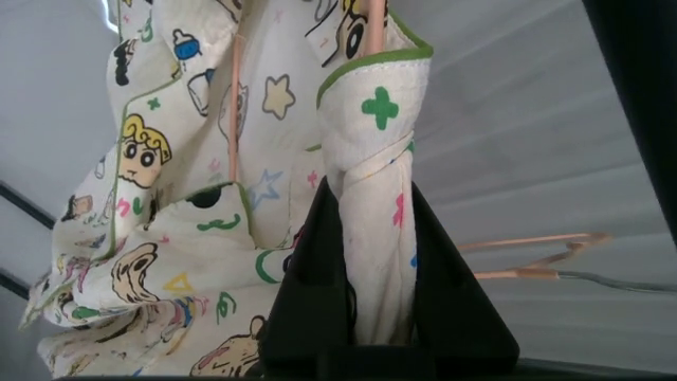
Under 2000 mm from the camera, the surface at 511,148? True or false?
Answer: true
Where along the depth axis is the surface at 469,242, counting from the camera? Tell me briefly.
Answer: Maybe 1126 mm.
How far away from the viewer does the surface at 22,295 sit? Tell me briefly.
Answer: That's 806 mm.
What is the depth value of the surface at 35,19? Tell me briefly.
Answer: 924 mm, roughly.
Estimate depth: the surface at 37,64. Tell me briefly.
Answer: I'd estimate 910 mm.
